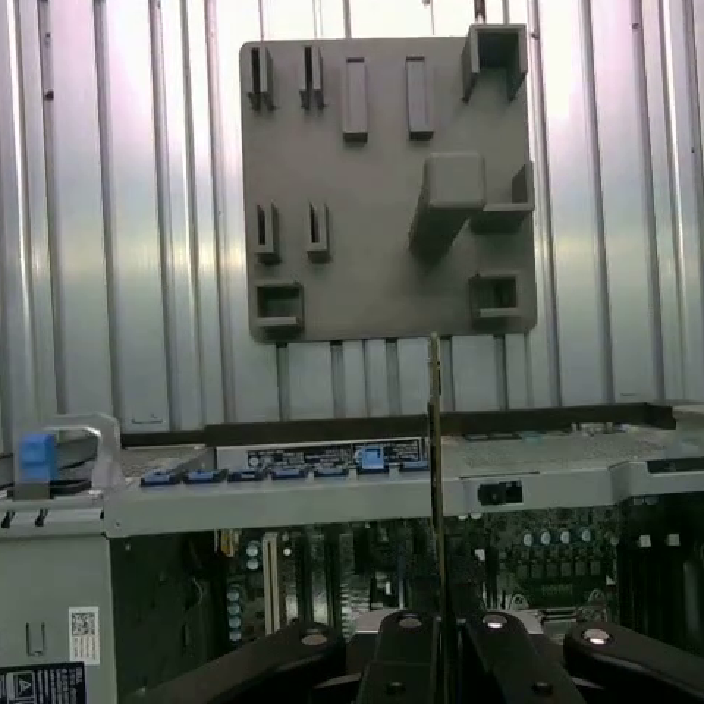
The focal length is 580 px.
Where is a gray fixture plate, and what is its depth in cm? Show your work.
Position in the image: (371, 289)
Opposite edges: (381, 40), (393, 336)
Size in pixels = sqrt((393 - 381)^2 + (336 - 40)^2) = 296 px
Actual size: about 21.5 cm
Depth = focal length * actual size / size in pixels = 580 * 21.5 / 296 = 42.1 cm
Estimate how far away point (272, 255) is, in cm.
40.0
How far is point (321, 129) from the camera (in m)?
0.42
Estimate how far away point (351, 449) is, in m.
0.40
